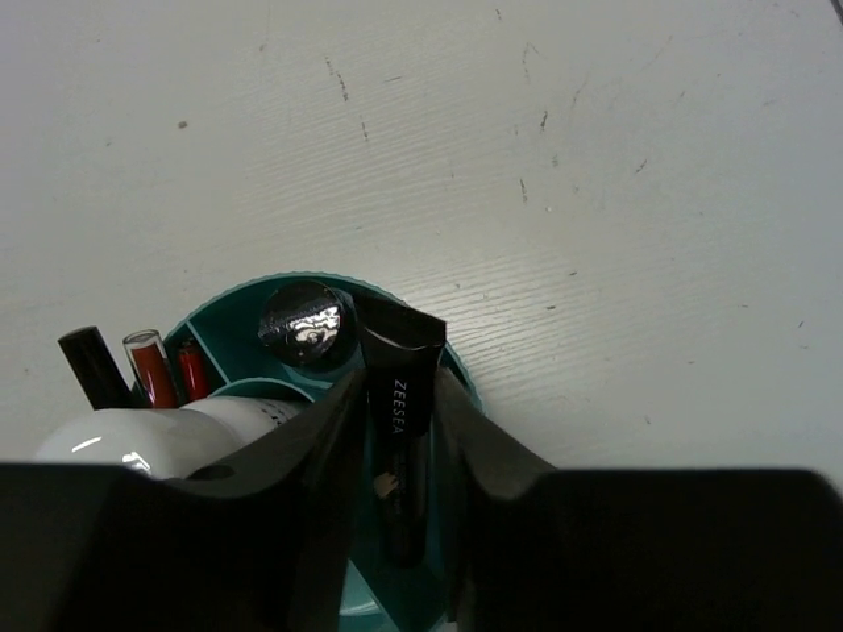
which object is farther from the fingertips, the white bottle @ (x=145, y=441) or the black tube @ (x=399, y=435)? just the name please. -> white bottle
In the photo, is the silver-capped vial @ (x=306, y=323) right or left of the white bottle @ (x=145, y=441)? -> right
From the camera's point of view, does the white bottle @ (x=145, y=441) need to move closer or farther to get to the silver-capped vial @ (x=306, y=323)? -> farther
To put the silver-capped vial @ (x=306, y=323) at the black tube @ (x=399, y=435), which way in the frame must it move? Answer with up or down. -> down
